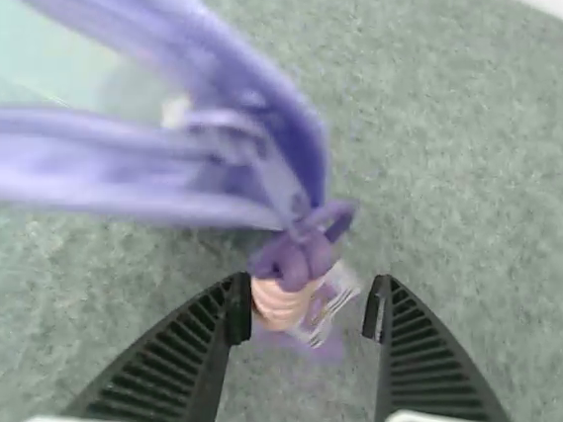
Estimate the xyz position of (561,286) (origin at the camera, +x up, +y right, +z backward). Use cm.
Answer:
(-4.1, 15.1, -24.5)

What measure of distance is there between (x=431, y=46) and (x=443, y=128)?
70mm

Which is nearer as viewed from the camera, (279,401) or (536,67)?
(279,401)

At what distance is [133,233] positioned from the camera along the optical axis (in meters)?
0.253

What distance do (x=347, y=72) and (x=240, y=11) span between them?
9.4 cm

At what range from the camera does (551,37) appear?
0.325 meters

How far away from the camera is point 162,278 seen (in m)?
0.241

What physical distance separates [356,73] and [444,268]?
5.65 inches

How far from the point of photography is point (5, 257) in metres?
0.245

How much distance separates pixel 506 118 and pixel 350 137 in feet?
0.335

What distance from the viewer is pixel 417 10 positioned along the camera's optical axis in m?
0.333

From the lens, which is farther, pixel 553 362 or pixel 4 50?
pixel 4 50

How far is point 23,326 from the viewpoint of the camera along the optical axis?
227mm

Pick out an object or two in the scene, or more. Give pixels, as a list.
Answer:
- zip band [161, 175]

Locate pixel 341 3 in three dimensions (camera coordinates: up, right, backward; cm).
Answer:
(15.5, 4.5, -33.6)

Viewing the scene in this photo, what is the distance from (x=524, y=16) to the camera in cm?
33.3

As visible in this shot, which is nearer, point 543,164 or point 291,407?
point 291,407

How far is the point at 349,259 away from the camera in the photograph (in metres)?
0.251
